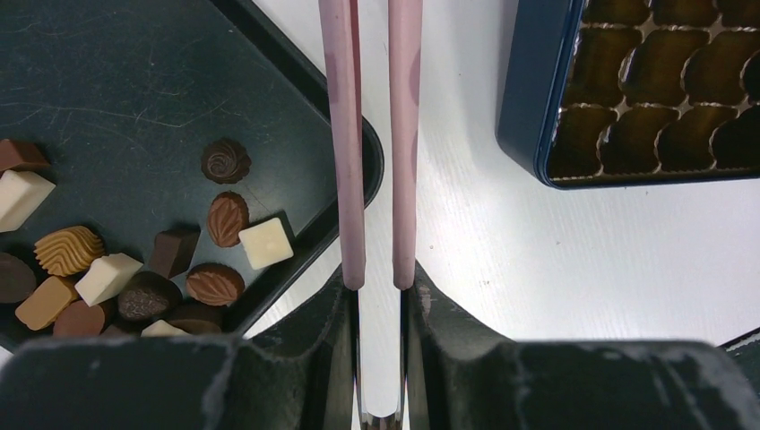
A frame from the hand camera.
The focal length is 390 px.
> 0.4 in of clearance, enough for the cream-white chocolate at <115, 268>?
No.
